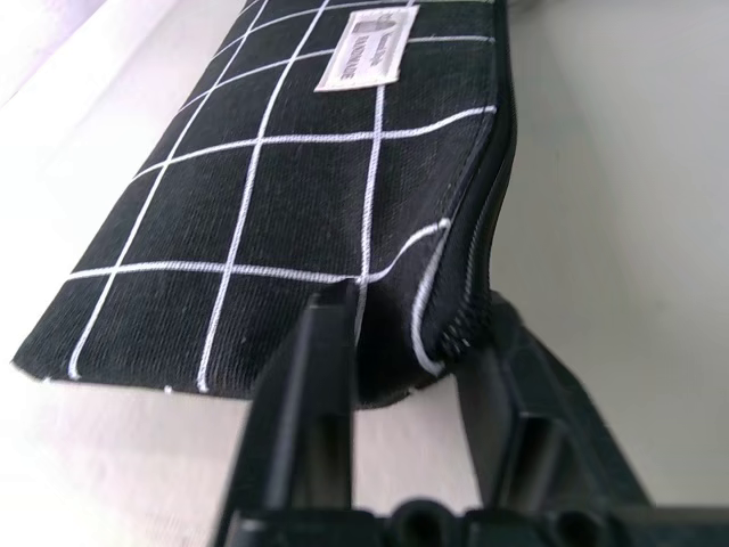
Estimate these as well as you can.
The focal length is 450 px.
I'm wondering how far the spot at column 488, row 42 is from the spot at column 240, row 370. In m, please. Around 0.110 metres, point to point.
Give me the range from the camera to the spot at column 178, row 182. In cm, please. About 12.8 centimetres from the camera.
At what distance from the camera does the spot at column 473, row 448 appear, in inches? It's 2.9 inches away.
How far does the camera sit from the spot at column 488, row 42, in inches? I'd estimate 4.9 inches.
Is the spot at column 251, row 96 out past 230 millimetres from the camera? no
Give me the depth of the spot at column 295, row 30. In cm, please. The depth is 15.6 centimetres.
